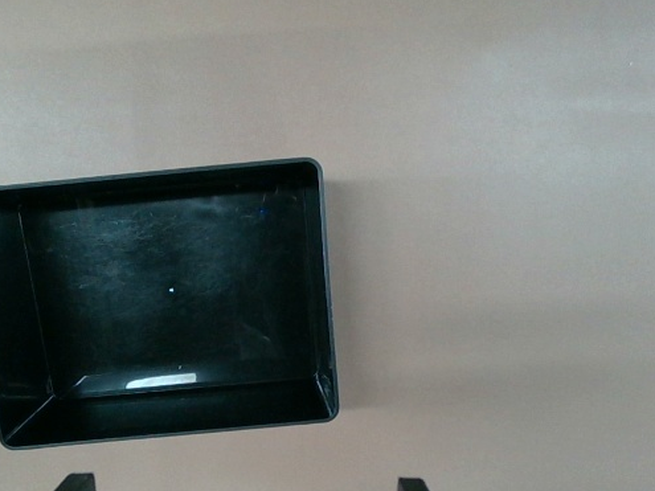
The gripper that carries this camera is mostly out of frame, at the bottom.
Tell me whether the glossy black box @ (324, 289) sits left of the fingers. no
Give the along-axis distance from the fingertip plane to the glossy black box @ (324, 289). 32.1 cm
